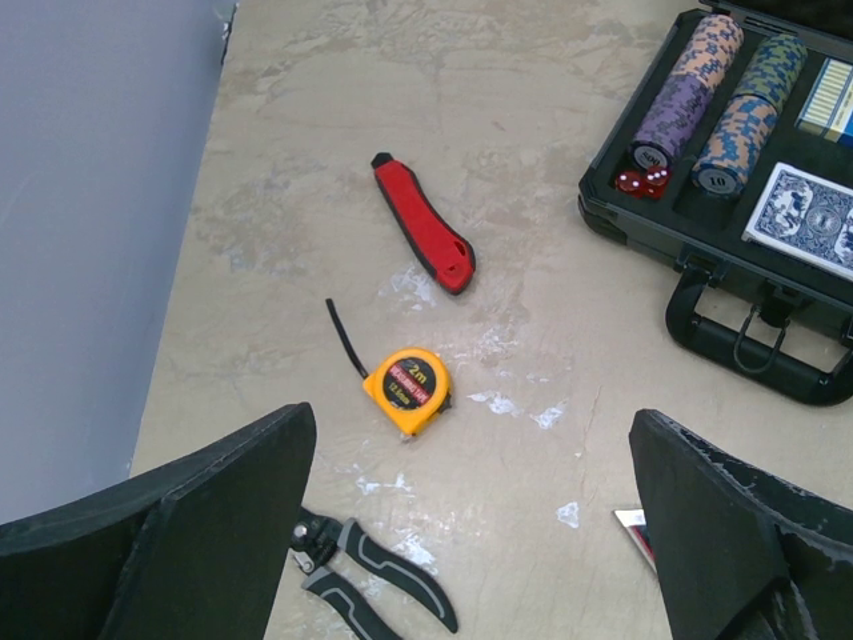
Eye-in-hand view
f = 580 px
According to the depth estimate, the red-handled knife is 18 in from the camera.
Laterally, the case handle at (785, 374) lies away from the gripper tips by 8 in right.
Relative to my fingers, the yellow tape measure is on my left.
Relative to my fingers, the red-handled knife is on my left.
